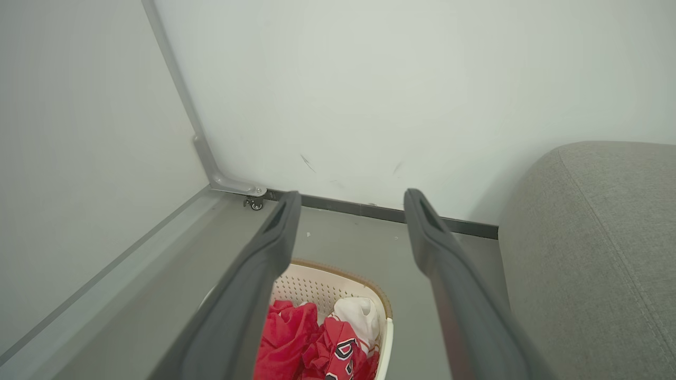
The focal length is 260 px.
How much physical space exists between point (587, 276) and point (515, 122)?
12.50 inches

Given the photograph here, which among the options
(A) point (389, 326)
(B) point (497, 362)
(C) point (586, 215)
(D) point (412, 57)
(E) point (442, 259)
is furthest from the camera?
(D) point (412, 57)

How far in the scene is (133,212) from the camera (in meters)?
0.637

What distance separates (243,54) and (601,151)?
69.4 centimetres

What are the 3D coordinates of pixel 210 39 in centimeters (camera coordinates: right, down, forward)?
(-30.0, -35.2, 60.1)

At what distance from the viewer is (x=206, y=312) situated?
0.061 meters

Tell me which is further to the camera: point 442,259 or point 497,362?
point 442,259

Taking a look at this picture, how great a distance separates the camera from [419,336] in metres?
0.505

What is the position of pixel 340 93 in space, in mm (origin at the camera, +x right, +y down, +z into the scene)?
(6, -210, 571)

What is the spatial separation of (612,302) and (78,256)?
0.871 meters

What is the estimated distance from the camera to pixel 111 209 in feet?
1.932

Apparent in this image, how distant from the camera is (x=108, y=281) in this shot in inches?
23.84

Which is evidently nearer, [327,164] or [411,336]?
[411,336]

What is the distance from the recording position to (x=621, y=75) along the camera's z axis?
0.384 m

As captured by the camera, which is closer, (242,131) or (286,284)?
(286,284)

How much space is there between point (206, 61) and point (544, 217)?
2.523 ft

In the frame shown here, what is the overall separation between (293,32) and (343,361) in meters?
0.592

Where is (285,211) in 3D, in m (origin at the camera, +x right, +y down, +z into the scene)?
(-0.019, 0.008, 0.095)

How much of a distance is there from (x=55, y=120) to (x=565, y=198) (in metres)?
0.867

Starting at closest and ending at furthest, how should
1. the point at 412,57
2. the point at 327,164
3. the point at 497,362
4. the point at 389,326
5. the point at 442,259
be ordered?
the point at 497,362, the point at 442,259, the point at 389,326, the point at 412,57, the point at 327,164

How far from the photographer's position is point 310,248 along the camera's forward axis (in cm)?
70.0

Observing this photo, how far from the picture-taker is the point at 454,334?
0.204ft

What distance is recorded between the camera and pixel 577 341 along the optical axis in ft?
0.822
